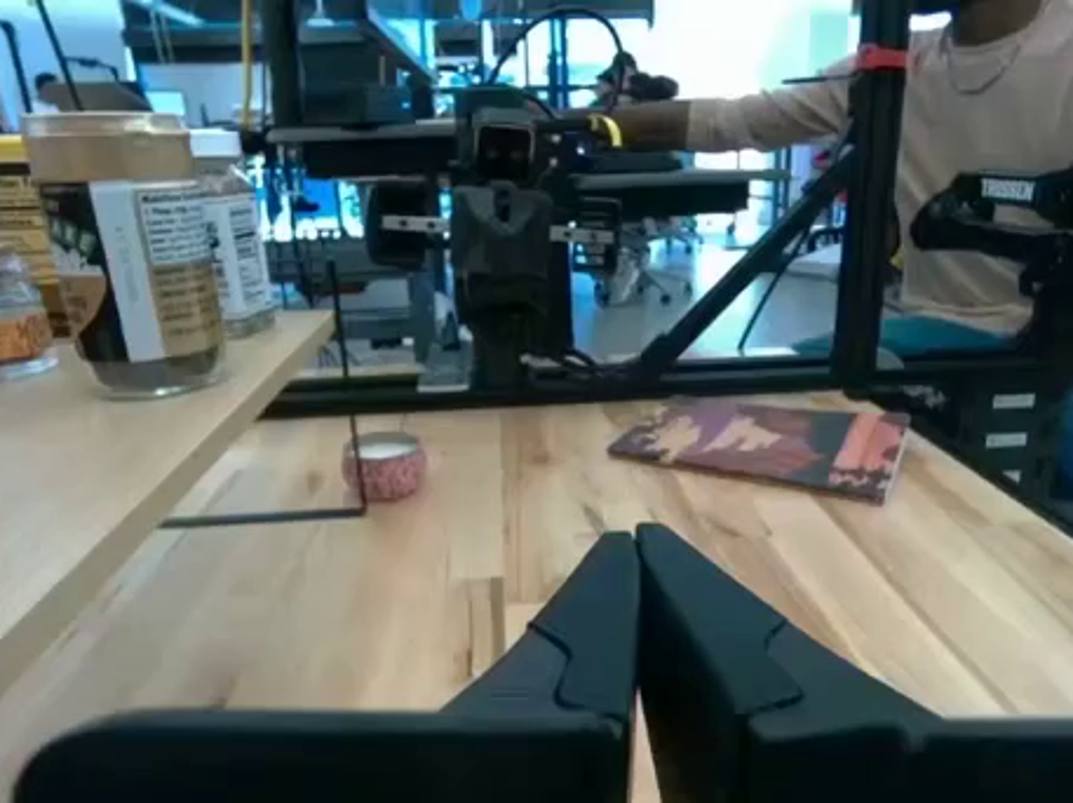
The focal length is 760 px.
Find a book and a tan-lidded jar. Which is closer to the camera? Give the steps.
Book: pixel (818, 449), depth: about 64.2 cm
Tan-lidded jar: pixel (109, 156), depth: about 31.0 cm
Comparison: 31.0 < 64.2
Answer: tan-lidded jar
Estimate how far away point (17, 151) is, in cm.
38.8
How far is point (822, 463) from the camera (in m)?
0.614
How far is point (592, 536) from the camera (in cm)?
51.6
